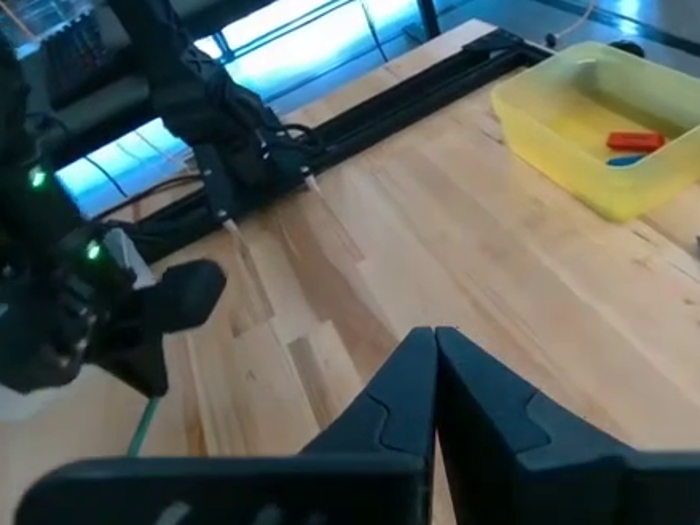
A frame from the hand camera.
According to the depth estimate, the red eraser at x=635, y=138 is 0.476m from the camera.
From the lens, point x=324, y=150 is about 0.643m away.
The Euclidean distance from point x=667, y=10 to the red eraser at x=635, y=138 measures 2.389m.
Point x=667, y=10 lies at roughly 2.259m from the camera.
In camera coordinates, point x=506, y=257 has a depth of 0.445m.
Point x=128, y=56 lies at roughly 0.899m from the camera.
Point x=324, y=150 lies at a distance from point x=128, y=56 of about 0.477m.
